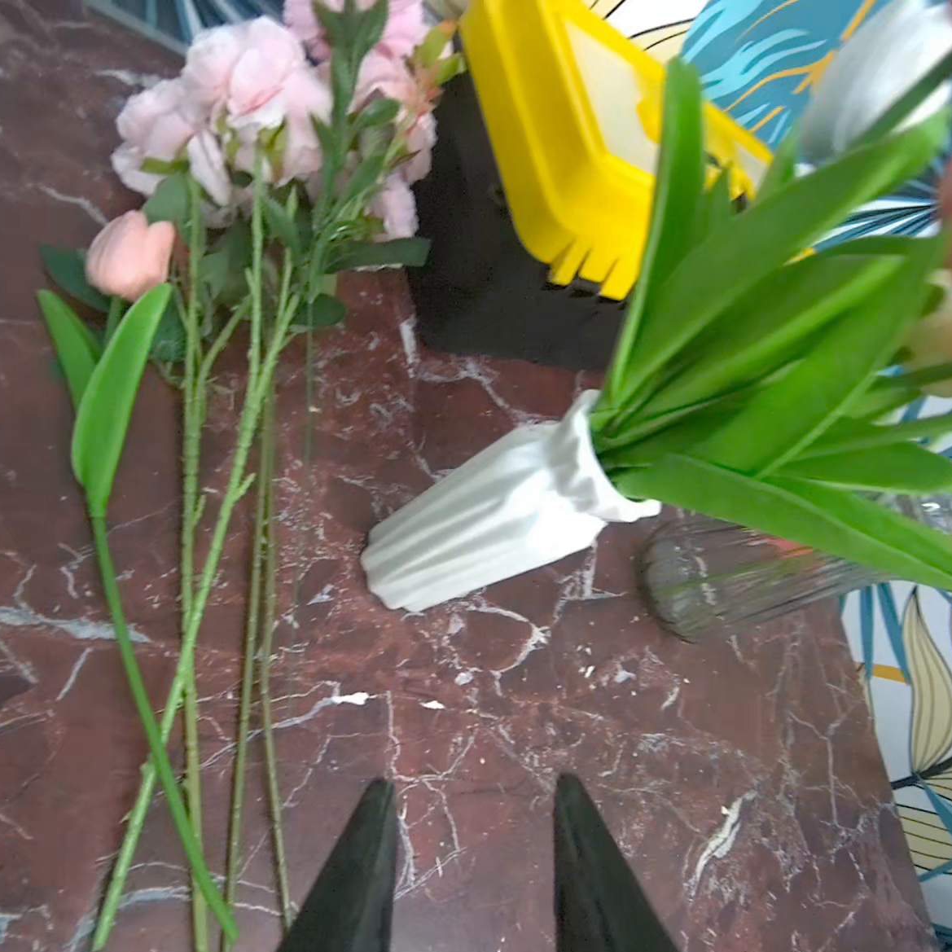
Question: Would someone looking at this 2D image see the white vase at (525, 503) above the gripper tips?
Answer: Yes.

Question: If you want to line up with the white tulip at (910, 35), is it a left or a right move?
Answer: Right.

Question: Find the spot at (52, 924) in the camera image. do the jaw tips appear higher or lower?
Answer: Higher.

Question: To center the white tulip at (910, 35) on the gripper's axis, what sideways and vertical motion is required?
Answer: 0.121 m to the right, 0.124 m up.

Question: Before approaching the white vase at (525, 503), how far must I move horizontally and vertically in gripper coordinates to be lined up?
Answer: 0.022 m to the right, 0.022 m down.

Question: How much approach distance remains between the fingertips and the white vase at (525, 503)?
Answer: ~0.141 m.

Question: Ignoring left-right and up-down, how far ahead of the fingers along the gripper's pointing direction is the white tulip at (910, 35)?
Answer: ~0.125 m.

